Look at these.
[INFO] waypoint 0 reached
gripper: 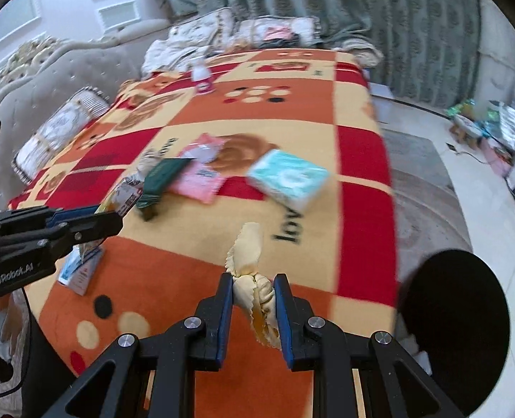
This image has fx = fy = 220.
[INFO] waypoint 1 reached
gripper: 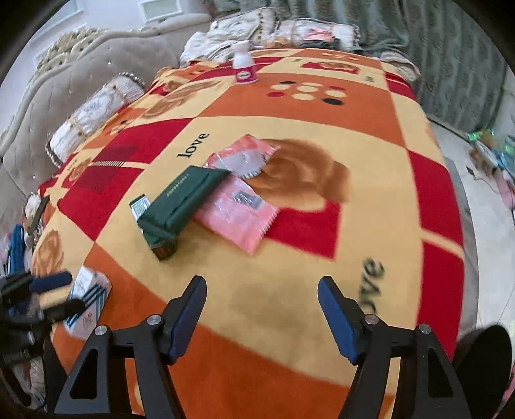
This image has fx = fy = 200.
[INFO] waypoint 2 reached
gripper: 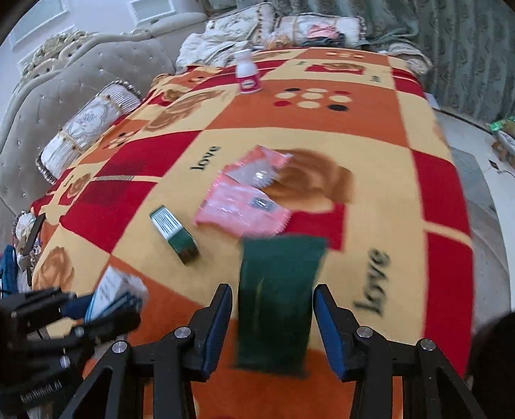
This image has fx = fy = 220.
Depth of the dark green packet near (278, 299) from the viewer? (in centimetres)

10.0

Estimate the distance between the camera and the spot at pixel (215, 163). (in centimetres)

29.6

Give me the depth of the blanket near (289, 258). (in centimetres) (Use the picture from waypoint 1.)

14.7

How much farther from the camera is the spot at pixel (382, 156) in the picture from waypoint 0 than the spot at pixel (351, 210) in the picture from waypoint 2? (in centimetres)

6.6

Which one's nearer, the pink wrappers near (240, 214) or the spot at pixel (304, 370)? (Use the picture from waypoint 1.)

spot at pixel (304, 370)

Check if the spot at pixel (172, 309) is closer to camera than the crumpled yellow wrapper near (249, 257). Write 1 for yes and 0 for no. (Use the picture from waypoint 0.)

0

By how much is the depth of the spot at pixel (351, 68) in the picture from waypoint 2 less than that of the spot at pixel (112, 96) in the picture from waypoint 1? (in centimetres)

14.7

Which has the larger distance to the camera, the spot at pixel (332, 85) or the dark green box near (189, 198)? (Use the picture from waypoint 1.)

spot at pixel (332, 85)

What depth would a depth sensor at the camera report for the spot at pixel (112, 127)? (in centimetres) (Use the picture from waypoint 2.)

73.2

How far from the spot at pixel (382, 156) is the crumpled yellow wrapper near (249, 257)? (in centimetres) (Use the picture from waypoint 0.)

25.4

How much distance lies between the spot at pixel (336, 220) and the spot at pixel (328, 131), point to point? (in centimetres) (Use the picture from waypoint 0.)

17.0

